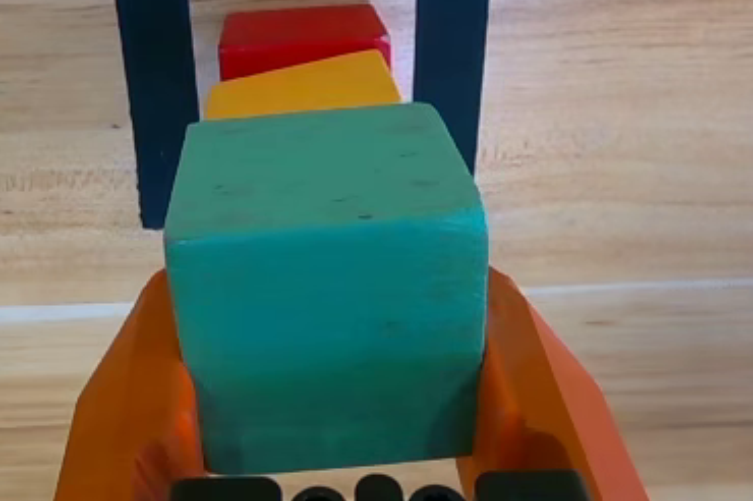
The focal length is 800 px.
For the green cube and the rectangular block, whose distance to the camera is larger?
the rectangular block
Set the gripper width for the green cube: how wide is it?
4.2 cm
